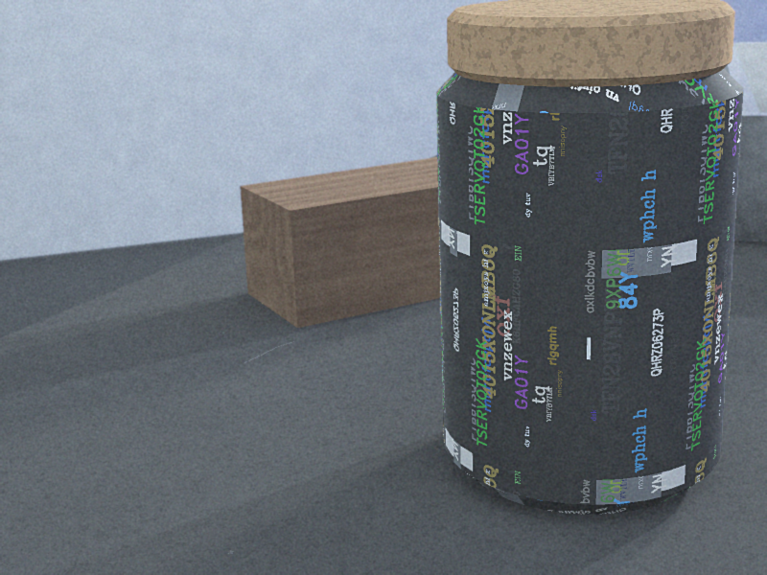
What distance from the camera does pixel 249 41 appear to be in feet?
12.85

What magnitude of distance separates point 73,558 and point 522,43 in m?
0.16

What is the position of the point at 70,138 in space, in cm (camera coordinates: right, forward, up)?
(-106.1, 382.7, 50.5)

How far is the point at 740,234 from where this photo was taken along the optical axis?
500 millimetres

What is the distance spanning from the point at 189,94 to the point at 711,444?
3.77 metres

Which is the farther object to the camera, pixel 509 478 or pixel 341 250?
pixel 341 250

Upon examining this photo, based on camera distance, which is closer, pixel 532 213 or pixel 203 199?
pixel 532 213

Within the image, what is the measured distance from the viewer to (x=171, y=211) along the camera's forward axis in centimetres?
400.3

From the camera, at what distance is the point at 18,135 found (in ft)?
12.38

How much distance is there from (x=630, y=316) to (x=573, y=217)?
2.7cm

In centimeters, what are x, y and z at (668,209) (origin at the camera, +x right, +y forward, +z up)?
(6.4, 25.3, 1.8)

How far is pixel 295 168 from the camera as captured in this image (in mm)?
4098

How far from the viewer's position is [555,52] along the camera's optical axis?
0.24 m

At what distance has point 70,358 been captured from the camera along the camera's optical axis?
1.301 feet

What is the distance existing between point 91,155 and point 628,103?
3.79m

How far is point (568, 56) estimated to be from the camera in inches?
9.63
